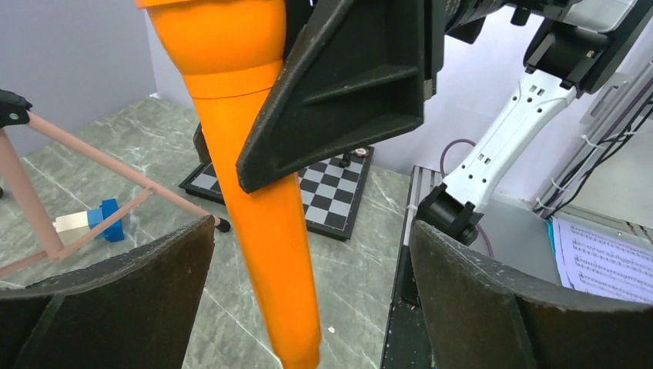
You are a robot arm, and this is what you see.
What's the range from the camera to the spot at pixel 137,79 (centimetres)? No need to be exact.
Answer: 81 cm.
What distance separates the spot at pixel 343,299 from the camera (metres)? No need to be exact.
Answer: That's 0.49 m.
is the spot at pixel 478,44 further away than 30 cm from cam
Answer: Yes.
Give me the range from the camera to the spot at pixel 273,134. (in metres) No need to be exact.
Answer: I'd estimate 0.11 m.
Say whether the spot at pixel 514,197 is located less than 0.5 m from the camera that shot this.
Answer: No.
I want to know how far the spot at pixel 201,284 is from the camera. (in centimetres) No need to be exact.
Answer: Its depth is about 13 cm.
